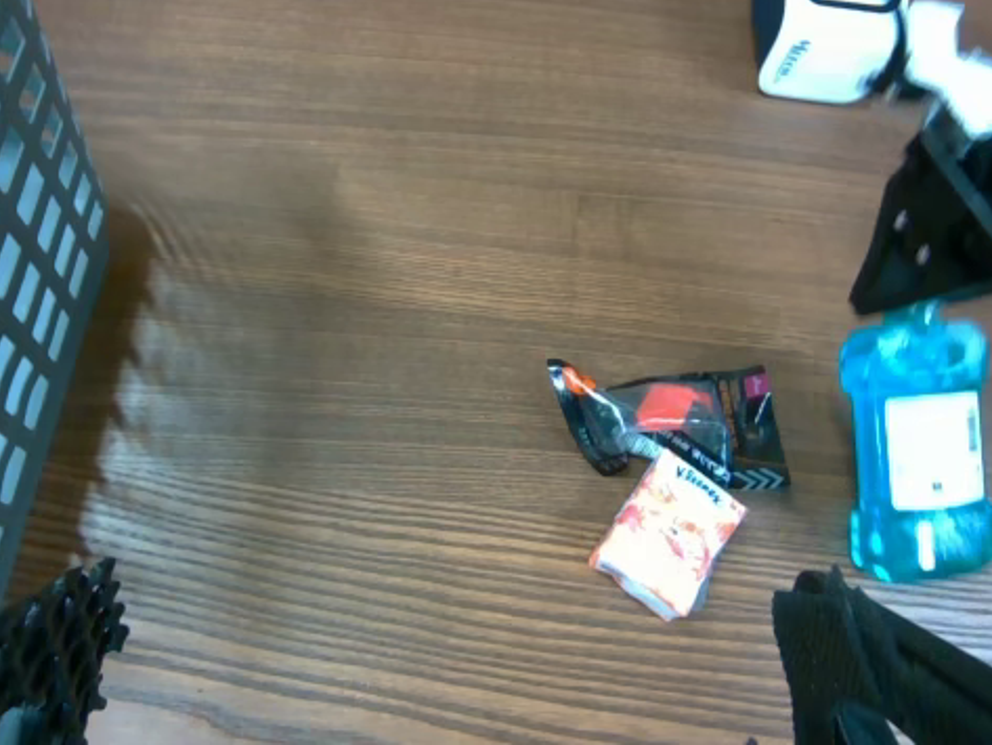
**Question:** quick check: the mouthwash bottle @ (917,357) left or right of the tool tip
**Answer:** Right, as far as I can tell.

**Question:** Report the distance the mouthwash bottle @ (917,357) lies ahead of the fingertips along the gripper's heading. (in centimetres)
**Answer:** I'd say 23.9cm.

